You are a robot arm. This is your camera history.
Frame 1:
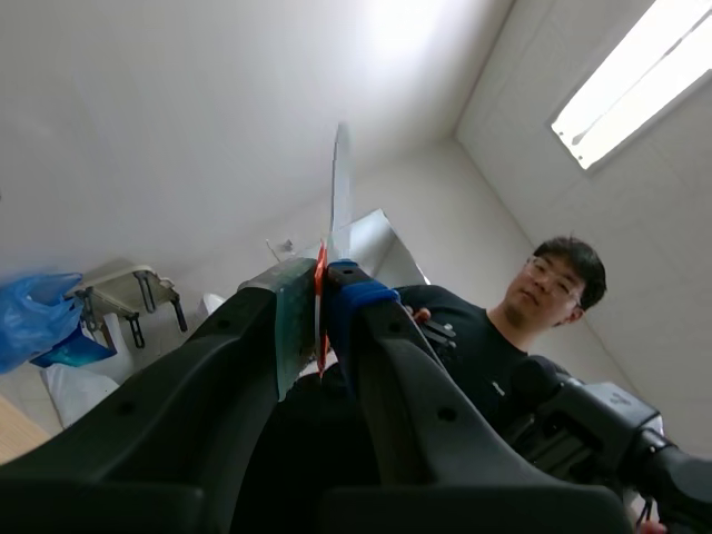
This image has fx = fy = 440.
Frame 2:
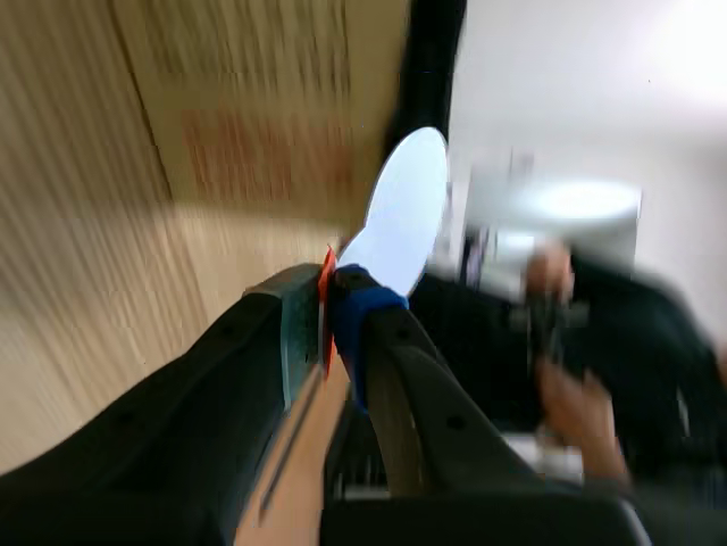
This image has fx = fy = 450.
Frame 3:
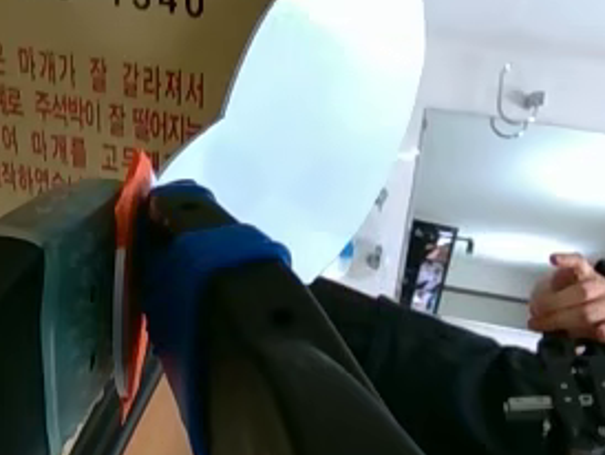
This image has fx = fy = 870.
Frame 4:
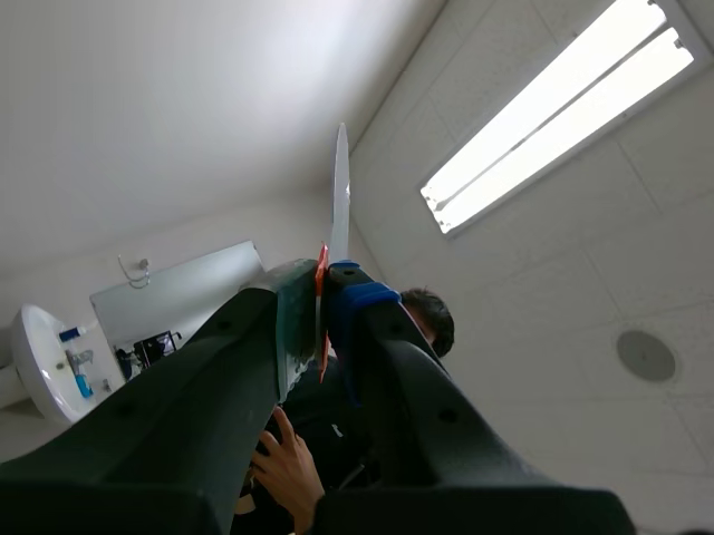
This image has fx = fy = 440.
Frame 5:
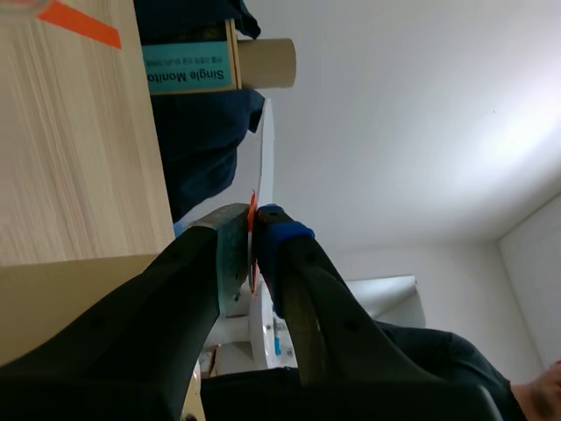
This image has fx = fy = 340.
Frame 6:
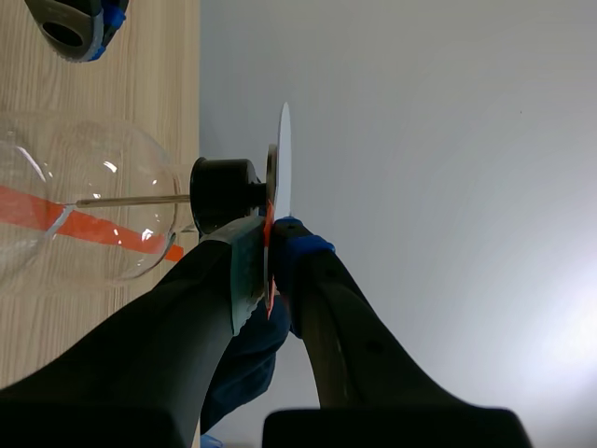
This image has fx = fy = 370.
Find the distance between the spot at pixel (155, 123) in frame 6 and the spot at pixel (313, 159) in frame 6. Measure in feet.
2.3 feet
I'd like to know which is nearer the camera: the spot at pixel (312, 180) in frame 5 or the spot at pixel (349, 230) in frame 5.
the spot at pixel (312, 180) in frame 5
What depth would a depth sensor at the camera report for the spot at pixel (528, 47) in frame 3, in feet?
8.3 feet
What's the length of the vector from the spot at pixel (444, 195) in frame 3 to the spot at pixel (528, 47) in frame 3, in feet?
1.7 feet
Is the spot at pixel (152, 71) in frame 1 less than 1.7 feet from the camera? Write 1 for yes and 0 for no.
0
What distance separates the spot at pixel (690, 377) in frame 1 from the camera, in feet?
6.4 feet
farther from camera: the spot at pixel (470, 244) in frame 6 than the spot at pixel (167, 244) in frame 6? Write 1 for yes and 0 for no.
1
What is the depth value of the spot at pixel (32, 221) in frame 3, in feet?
0.3 feet
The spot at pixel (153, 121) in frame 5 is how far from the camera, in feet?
1.5 feet
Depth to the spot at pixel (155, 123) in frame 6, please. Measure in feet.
1.3 feet
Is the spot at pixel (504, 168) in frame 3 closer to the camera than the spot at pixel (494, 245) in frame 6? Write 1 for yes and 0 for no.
0
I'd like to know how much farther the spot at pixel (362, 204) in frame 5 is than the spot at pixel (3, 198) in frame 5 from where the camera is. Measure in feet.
5.8 feet
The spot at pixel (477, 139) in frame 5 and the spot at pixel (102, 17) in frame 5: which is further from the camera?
the spot at pixel (477, 139) in frame 5
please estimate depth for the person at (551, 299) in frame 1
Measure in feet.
2.9 feet
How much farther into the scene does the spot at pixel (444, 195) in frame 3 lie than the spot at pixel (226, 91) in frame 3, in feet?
8.5 feet
